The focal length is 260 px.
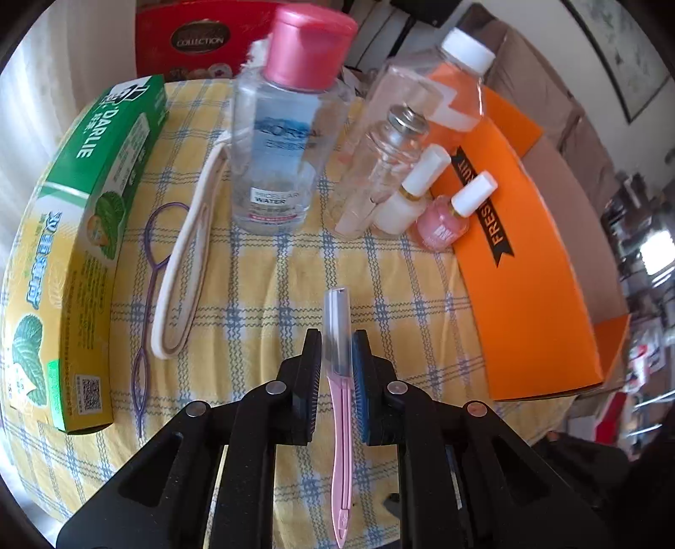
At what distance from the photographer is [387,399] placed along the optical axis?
76 millimetres

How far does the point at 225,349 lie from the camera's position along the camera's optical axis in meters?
0.134

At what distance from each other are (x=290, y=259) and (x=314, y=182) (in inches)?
2.29

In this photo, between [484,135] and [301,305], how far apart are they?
0.592ft

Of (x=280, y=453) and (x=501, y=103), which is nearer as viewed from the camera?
(x=280, y=453)

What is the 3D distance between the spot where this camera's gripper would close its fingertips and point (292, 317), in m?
0.036

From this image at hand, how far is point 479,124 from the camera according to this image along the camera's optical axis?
15.4 cm

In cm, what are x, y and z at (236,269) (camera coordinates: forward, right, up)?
(15.5, -6.1, 0.2)

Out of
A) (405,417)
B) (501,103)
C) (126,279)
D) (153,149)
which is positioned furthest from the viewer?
(501,103)

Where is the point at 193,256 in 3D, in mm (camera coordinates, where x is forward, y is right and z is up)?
(148, -90, 10)

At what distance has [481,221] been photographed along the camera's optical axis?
6.80 inches

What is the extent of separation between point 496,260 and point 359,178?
11.4 cm

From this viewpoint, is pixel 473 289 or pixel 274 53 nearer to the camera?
pixel 274 53

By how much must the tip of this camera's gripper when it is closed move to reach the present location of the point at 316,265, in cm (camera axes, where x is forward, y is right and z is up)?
(4.3, -1.2, 4.0)

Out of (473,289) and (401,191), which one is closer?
(401,191)

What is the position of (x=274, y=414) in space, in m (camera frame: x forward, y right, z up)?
(0.071, -0.019, -0.044)

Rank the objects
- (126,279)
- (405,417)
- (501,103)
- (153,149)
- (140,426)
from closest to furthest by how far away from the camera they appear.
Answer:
(405,417) → (140,426) → (126,279) → (153,149) → (501,103)

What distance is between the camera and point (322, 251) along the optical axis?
18.0 cm

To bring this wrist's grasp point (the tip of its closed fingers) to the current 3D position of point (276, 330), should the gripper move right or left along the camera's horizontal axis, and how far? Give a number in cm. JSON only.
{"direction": "left", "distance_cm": 3.5}

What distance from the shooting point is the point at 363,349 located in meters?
0.107

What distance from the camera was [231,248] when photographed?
0.520 feet

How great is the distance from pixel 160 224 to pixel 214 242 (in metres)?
0.044

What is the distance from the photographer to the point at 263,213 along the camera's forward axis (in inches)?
5.74

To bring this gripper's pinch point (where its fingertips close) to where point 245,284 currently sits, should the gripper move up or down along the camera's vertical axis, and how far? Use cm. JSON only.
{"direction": "up", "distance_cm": 2.8}

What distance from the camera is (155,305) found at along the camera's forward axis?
0.129 m

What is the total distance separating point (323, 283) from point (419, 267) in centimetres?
8.2

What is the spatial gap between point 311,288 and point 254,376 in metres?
0.066
